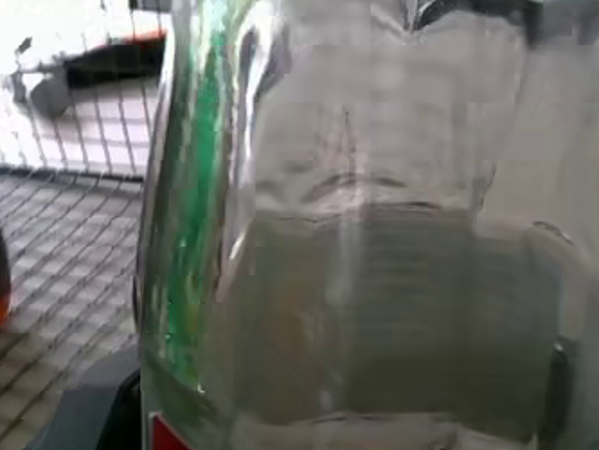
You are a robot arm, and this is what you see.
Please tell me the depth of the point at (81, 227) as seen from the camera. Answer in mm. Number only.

314

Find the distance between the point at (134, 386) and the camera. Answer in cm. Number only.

7.4

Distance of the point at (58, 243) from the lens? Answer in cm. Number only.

30.2

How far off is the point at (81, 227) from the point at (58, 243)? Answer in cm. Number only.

1.5

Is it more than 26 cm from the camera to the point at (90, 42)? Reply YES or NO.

YES

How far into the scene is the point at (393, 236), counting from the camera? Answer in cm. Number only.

6.6

